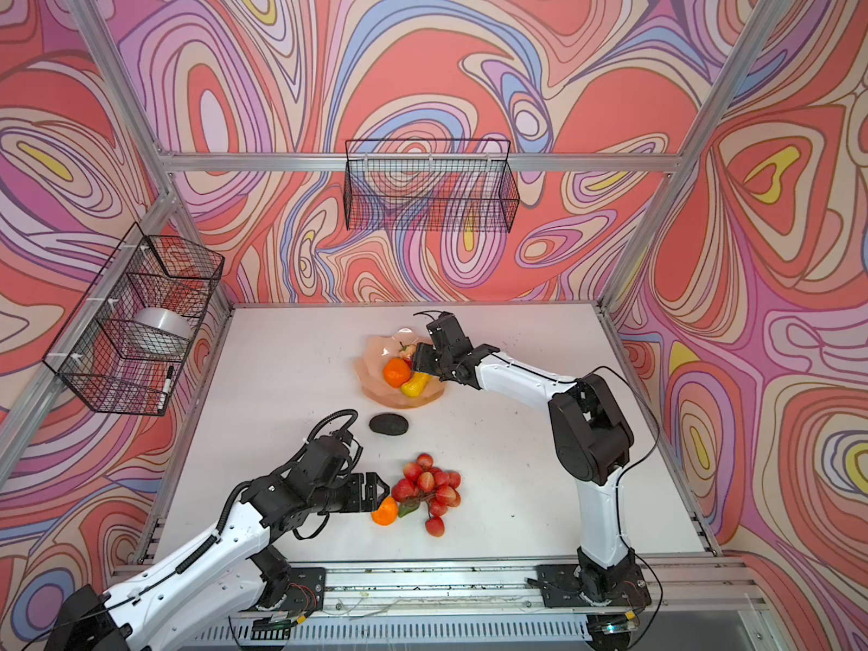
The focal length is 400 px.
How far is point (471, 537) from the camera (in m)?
0.821
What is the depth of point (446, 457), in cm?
92.2
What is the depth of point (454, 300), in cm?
127.7
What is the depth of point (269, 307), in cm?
127.1
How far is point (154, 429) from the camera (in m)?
0.904
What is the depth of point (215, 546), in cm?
49.4
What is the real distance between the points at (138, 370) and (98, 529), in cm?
29.9
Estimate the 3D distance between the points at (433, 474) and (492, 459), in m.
0.171
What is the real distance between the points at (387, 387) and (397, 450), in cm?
17.0
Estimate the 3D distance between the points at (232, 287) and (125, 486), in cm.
62.2
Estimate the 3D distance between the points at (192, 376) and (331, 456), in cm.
65.8
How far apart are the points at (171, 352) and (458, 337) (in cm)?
55.0
